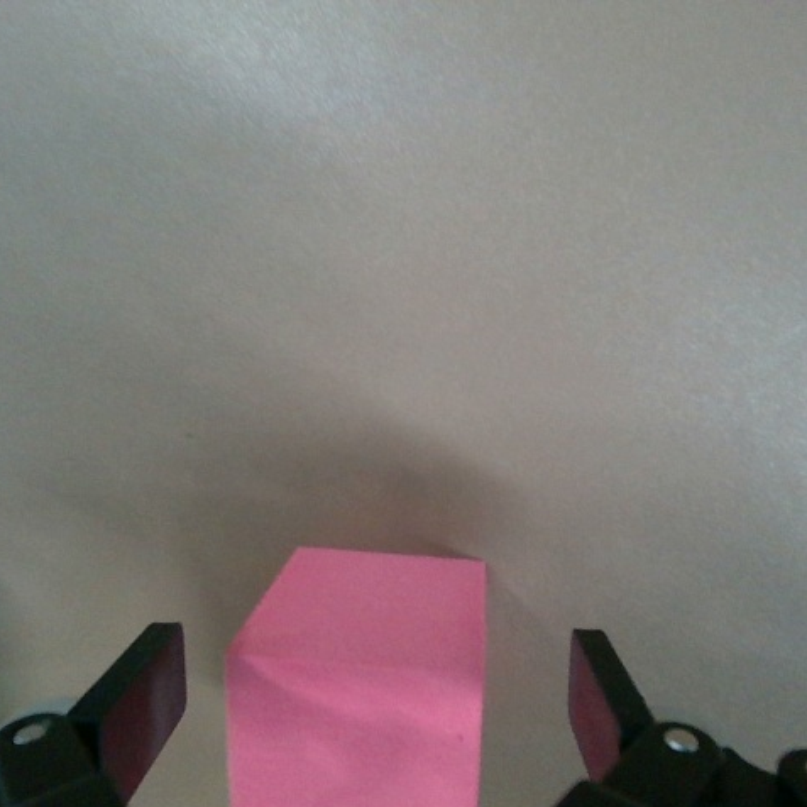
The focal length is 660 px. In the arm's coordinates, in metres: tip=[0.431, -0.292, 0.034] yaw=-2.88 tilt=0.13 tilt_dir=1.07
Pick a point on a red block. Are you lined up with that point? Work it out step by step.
Red block: at (364, 675)
Going straight down, the gripper lands at: (378, 661)
Error right in the picture ~ 0.000 m
Error up in the picture ~ 0.007 m (measured parallel to the ground, though from here the point appears below the landing spot)
Picture right, in the arm's axes = (cos(yaw), sin(yaw)) = (cos(-2.88), sin(-2.88)) = (-0.966, -0.259)
Picture up, in the arm's axes = (-sin(yaw), cos(yaw)) = (0.259, -0.966)
Move = error right * picture right + error up * picture up = 0.000 * (-0.966, -0.259) + 0.007 * (0.259, -0.966) = (0.002, -0.007) m
Goal = tip + move = (0.431, -0.292) + (0.002, -0.007) = (0.433, -0.299) m
Distance to move = sqrt(0.002**2 + (-0.007)**2) = 0.007 m
Lined up (within 0.02 m)? 0.007 < 0.02, so yes
